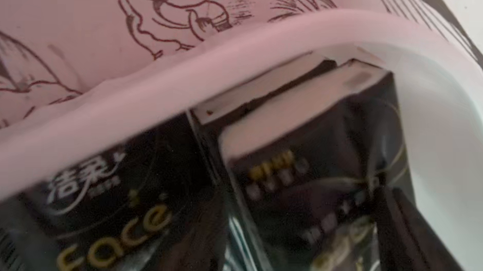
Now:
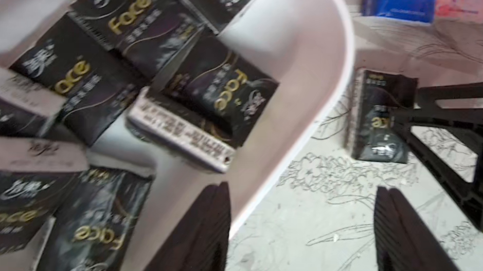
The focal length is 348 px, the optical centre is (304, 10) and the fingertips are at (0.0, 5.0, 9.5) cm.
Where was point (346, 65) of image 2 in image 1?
out of view
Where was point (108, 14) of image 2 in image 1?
[67, 235]
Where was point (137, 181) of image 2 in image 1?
out of view
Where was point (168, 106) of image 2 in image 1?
out of view
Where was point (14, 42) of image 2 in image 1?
out of view
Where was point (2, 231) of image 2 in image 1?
out of view
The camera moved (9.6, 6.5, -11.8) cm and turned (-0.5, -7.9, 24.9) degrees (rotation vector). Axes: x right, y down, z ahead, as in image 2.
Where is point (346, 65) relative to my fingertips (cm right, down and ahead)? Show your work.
Match in image 1: out of view, so can't triangulate
Depth ≈ 20.4 cm
Right of the camera ≈ 2.4 cm
Down from the camera ≈ 3.0 cm
Offset = (right, down, depth) - fingertips = (2.4, 3.0, 20.4) - (0.0, 5.0, 9.5) = (2.4, -2.0, 10.9) cm
Between the fingers? no
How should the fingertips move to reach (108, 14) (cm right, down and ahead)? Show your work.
Match in image 1: (67, 235)
Lens distortion: small
With the camera's turn undone = (67, 235) rotated by (0.5, 7.9, -24.9) degrees = (236, 282)
Parallax in y = 282 - 14 = 268 px
Pixels from centre = 282 - 10 = 272 px
Depth = (focal length · move down - pixels from centre · move ahead) / parallax = (348 · 6.5 - 272 · (-11.8)) / 268 = (2262 - (-3209.6)) / 268 = 5471.6 / 268 = 20.4 cm
Right of the camera = (x - centre x) · depth / focal length = (108 - 304) · 20.4 / 348 = -11.5 cm
Down from the camera = (y - centre y) · depth / focal length = (14 - 10) · 20.4 / 348 = 0.2 cm
Offset = (right, down, depth) - fingertips = (-11.5, 0.2, 20.4) - (0.0, 5.0, 9.5) = (-11.5, -4.8, 10.9) cm
Between the fingers? no
